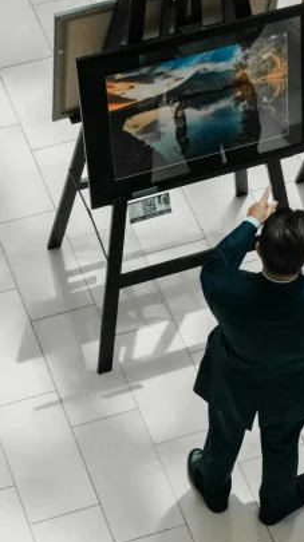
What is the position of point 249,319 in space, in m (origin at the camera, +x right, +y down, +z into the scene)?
(0.29, 0.14, 3.86)

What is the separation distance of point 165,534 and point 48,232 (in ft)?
5.06

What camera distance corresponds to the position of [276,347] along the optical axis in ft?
12.9

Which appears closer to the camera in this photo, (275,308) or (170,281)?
(275,308)

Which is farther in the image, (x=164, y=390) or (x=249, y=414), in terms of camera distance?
(x=164, y=390)

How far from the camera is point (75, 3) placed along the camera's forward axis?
664cm

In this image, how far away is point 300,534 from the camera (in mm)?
4875

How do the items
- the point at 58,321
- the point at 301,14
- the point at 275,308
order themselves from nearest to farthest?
the point at 275,308 → the point at 301,14 → the point at 58,321

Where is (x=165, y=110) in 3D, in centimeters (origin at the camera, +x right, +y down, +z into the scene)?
(5, -57, 463)

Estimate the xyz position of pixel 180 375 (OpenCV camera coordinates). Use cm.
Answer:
(11, 43, 531)

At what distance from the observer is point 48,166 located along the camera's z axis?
597cm

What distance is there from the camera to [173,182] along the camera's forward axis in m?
4.81

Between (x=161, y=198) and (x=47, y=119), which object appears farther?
(x=47, y=119)

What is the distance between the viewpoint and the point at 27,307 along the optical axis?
5489 mm

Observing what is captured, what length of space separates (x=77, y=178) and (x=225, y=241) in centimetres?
125

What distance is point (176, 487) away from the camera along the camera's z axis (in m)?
4.98

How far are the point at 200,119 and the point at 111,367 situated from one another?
1166mm

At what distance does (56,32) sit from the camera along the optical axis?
455 centimetres

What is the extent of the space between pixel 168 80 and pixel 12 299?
4.58 feet

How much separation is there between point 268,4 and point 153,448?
1.76 meters

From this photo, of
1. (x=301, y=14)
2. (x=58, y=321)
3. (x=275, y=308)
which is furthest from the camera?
(x=58, y=321)

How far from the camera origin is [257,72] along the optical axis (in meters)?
4.69

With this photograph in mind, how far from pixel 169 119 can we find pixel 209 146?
0.23 m
